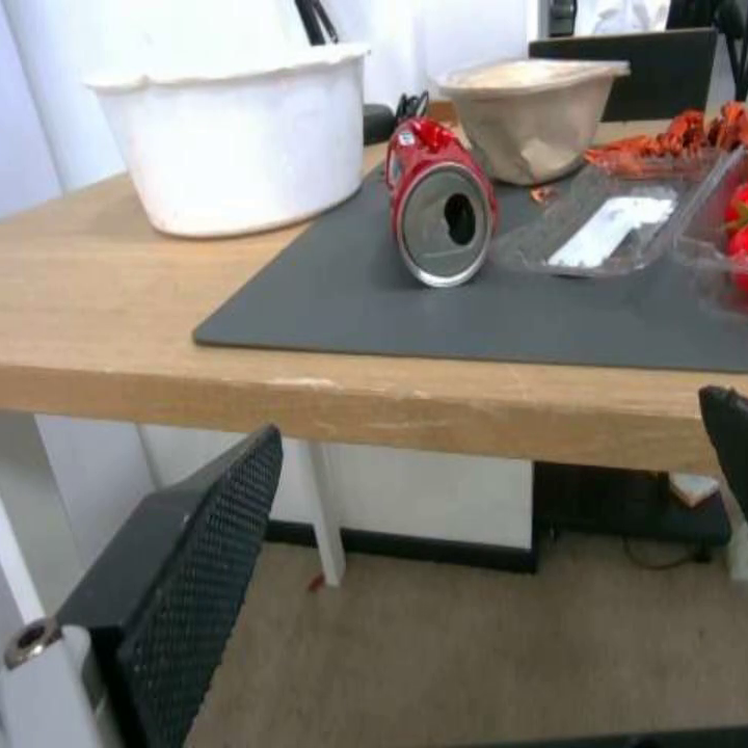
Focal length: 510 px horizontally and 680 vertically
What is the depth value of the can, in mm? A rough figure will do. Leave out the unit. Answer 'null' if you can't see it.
279
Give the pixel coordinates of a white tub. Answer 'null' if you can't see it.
(x=238, y=134)
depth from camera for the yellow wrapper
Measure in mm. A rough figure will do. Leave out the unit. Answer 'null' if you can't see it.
null
